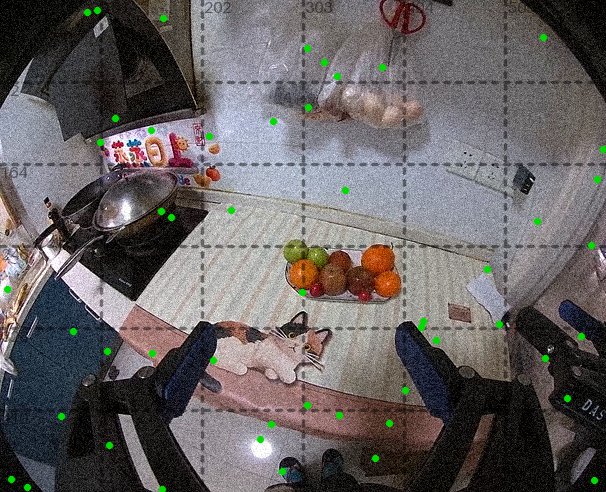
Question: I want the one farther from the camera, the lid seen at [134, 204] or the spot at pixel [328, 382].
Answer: the lid seen at [134, 204]

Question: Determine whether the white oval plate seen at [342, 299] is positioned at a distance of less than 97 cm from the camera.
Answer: yep

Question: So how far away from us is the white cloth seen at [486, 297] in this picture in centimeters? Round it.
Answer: Roughly 50 cm from the viewpoint.

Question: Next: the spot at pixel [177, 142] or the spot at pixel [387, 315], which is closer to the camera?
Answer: I'd say the spot at pixel [387, 315].

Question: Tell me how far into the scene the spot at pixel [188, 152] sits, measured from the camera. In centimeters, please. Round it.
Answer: The camera is 68 cm from the spot at pixel [188, 152].

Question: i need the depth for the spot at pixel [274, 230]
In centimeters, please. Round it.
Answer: 69 cm from the camera.

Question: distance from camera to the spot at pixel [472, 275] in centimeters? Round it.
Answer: Looks like 57 cm.

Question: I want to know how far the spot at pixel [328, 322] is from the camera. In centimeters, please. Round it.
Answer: Roughly 49 cm from the viewpoint.

